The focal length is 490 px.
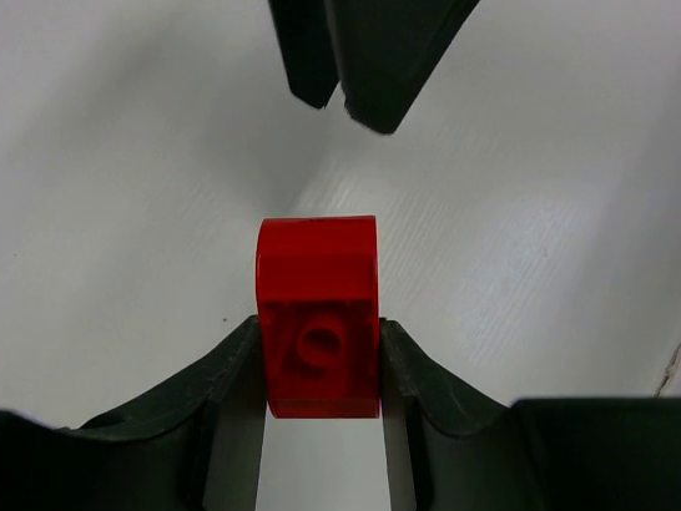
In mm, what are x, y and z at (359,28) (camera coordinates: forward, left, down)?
(101, -4, -46)

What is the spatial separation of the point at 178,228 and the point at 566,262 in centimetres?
26.3

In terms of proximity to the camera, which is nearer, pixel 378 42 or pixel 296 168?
pixel 378 42

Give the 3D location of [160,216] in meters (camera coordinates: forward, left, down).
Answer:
(0.305, 0.112, -0.024)

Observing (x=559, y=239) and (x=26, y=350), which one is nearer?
(x=26, y=350)

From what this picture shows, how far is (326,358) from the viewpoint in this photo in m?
0.129

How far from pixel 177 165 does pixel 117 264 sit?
72 millimetres

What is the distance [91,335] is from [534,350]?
285 millimetres

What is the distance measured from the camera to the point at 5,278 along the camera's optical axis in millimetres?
289

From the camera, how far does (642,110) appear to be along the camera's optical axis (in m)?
0.363

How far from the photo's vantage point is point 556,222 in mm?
343

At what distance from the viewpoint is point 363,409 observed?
0.136m

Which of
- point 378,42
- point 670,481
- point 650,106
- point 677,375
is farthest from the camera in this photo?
point 650,106

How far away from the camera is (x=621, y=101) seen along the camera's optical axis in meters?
0.361

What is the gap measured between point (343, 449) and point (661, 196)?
0.293 metres

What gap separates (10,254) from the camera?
0.290 meters

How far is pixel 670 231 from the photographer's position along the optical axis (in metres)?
0.355

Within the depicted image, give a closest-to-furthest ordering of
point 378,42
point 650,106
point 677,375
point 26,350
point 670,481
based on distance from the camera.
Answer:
1. point 670,481
2. point 378,42
3. point 26,350
4. point 677,375
5. point 650,106

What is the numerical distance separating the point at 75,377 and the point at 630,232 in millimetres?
384

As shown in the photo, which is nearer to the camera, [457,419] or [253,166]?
[457,419]

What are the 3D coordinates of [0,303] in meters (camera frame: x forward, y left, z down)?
(0.287, 0.200, 0.028)

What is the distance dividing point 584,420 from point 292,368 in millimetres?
105

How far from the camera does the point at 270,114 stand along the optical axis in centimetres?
32.2
